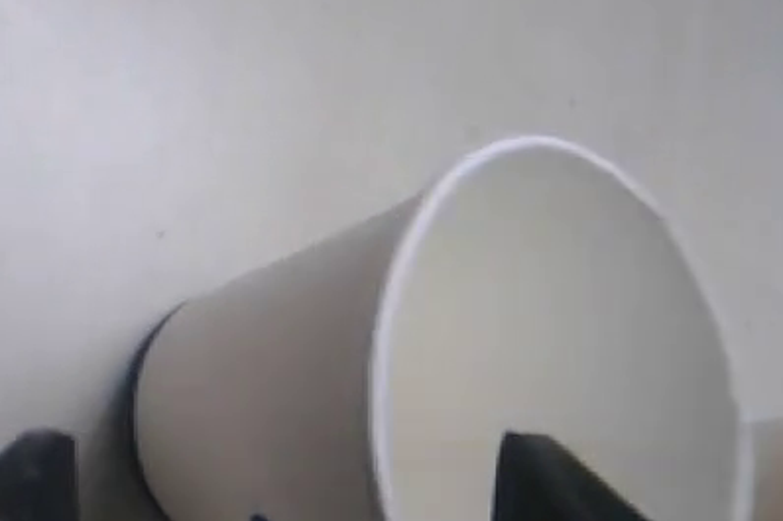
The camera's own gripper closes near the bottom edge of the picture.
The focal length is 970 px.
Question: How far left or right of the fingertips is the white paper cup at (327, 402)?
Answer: 0.4 centimeters right.

